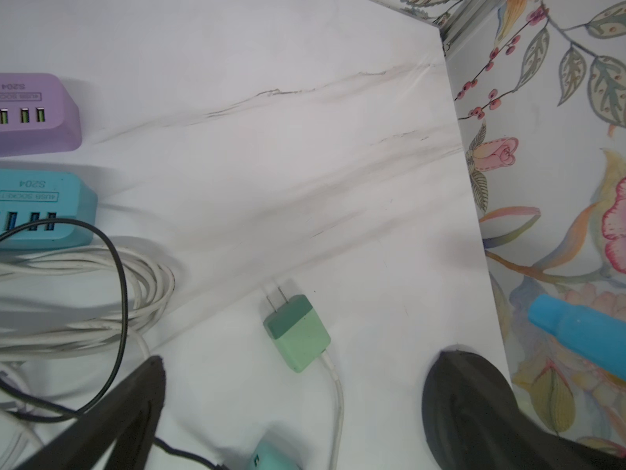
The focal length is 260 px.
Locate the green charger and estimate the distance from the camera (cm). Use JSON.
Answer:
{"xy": [296, 334], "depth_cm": 22.0}

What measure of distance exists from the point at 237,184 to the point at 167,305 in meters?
0.122

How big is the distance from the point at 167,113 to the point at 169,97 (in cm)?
1.9

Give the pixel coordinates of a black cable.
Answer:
[124, 297]

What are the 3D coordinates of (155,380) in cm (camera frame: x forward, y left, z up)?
(7.9, 4.9, -4.2)

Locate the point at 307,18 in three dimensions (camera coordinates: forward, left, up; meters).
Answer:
(0.361, 0.009, 0.286)

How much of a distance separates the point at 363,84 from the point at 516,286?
0.346 m

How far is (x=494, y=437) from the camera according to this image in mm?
69

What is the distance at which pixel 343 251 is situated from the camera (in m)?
0.288

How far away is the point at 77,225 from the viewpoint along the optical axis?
17.4 centimetres

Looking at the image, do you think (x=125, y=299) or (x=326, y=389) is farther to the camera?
(x=326, y=389)

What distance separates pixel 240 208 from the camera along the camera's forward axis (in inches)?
10.01

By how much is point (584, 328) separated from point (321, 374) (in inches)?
7.90

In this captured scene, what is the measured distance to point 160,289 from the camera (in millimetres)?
202

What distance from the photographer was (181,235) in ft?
0.743

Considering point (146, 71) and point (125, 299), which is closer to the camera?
point (125, 299)

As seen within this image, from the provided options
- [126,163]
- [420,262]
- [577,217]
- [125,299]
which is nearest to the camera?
[125,299]

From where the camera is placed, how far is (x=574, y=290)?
347 millimetres

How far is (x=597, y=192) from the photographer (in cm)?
33.5
